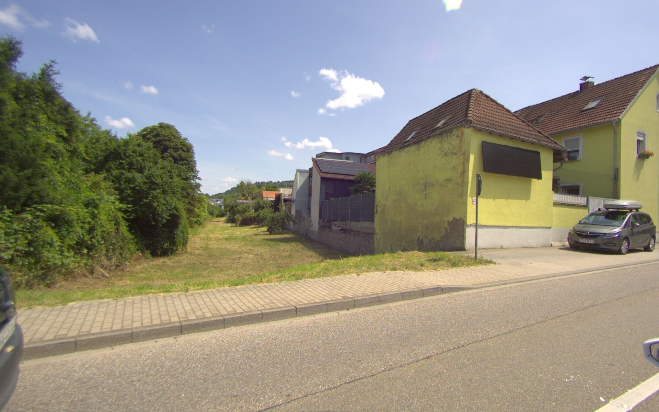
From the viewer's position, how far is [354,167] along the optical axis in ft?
128

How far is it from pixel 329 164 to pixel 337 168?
3.95 feet

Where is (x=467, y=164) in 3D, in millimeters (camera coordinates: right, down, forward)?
(5018, -1569, 12491)

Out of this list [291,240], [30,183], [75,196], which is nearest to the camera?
[30,183]

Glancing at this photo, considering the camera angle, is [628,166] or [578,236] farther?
[628,166]

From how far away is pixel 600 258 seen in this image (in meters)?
10.6

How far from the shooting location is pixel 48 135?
11.0m

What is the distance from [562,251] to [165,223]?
23449mm

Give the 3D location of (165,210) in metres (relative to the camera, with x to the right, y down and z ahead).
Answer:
(-10.99, 0.11, 22.37)

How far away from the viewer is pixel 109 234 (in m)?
14.7

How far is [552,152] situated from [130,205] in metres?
22.5

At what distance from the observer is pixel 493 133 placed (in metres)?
13.1

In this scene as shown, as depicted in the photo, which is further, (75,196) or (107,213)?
(107,213)

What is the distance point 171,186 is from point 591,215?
25064 millimetres

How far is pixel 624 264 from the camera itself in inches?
385

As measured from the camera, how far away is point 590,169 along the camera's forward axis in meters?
18.6

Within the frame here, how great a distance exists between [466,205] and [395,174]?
5.76 m

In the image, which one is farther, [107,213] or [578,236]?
[107,213]

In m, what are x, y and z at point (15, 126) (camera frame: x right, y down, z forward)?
(-9.85, -2.46, 10.52)

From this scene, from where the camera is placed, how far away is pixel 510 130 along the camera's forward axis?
1369cm

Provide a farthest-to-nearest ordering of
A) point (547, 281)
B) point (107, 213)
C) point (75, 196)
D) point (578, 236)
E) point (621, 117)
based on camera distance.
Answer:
point (621, 117) → point (107, 213) → point (578, 236) → point (75, 196) → point (547, 281)

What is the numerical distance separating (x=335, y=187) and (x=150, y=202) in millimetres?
19482

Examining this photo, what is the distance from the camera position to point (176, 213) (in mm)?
23728
